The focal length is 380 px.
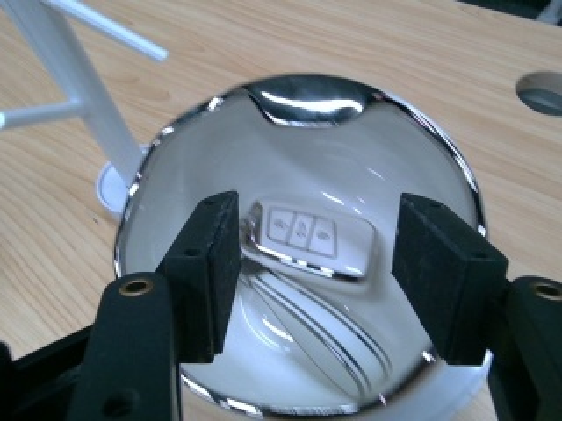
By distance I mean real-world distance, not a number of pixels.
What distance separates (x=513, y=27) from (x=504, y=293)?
0.343 meters

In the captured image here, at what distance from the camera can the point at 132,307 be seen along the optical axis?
6.4 centimetres

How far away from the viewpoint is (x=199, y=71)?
332mm

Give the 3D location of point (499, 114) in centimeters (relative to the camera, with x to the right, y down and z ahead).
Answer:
(15.7, -6.9, 27.0)

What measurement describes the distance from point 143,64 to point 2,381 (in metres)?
0.341

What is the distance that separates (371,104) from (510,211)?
0.497 ft

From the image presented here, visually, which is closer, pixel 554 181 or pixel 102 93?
pixel 102 93

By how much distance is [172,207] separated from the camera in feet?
0.541

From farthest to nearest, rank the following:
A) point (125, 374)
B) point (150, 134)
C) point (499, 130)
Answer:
point (150, 134)
point (499, 130)
point (125, 374)

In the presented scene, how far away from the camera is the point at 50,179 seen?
0.281 m

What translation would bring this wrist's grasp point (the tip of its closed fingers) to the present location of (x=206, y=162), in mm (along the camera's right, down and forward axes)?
(-43, -28, 55)

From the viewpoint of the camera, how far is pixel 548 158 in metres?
0.246

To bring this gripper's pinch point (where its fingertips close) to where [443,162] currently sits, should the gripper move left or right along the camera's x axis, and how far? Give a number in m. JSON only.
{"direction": "right", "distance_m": 0.046}

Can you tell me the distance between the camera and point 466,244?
0.076 metres

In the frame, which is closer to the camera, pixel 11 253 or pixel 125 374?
pixel 125 374

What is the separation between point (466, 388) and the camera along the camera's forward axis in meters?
0.168

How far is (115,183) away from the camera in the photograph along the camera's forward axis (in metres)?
0.255

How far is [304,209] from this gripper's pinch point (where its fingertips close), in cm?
8.0

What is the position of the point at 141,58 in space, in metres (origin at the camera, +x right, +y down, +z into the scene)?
(-0.128, -0.140, 0.352)

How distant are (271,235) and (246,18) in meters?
0.271

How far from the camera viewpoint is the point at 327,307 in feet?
0.552

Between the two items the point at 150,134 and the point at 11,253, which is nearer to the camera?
the point at 11,253

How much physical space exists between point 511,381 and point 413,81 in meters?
0.275

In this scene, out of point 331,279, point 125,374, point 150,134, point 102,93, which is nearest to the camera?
point 125,374

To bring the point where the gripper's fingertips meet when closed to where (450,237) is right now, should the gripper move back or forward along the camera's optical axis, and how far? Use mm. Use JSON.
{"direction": "back", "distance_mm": 33}

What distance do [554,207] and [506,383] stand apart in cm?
20.6

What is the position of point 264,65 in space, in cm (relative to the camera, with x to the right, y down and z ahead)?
(-1.4, -12.4, 32.7)
